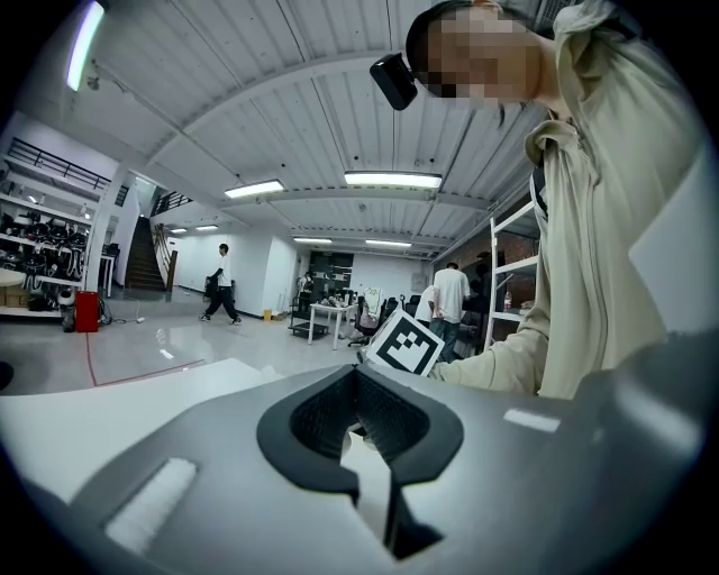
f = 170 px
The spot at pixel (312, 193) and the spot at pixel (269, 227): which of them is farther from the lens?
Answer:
The spot at pixel (269, 227).
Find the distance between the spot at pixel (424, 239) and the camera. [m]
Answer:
~4.30 metres.
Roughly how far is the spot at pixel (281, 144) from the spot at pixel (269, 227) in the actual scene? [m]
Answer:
~2.94 metres.
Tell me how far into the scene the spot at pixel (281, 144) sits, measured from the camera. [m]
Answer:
~1.70 metres.
